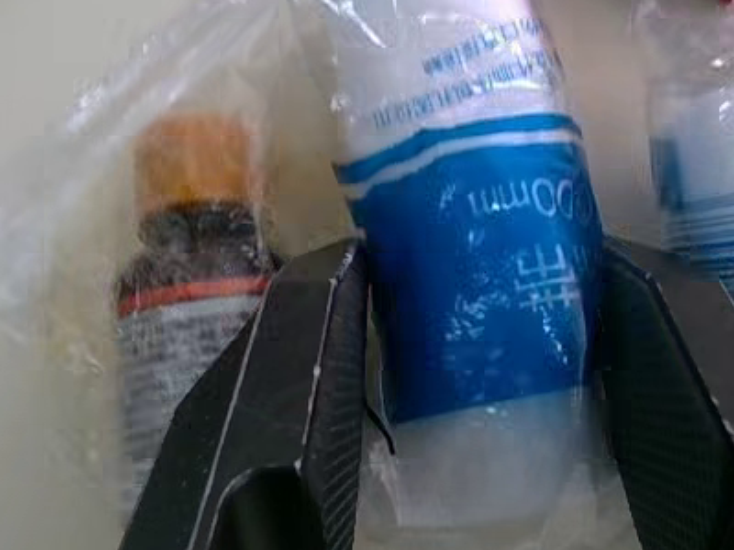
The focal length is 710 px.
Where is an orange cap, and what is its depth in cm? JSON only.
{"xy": [189, 154], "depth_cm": 10.8}
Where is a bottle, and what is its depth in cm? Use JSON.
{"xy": [189, 288], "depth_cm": 9.7}
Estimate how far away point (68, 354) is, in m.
0.110
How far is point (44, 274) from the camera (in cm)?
11.4
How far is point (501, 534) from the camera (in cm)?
8.3
